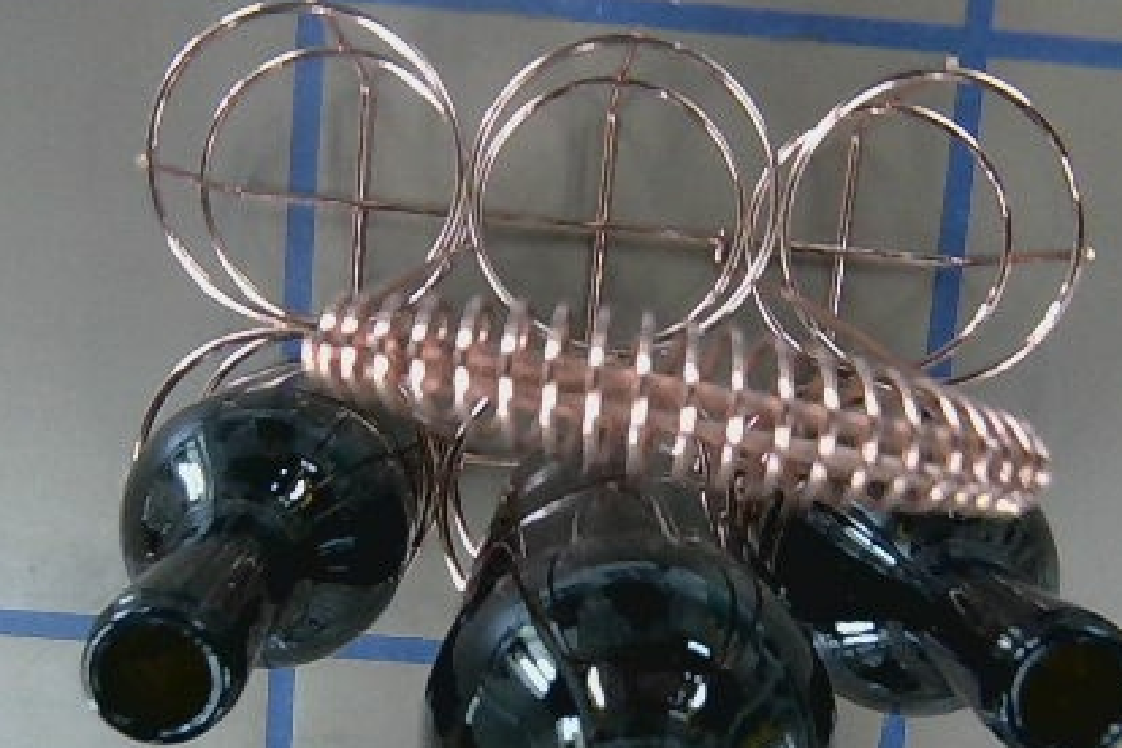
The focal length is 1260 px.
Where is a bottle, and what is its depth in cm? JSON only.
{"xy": [272, 500], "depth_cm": 28.8}
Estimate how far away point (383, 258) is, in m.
0.459
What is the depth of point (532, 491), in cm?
28.9
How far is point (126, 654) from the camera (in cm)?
22.1
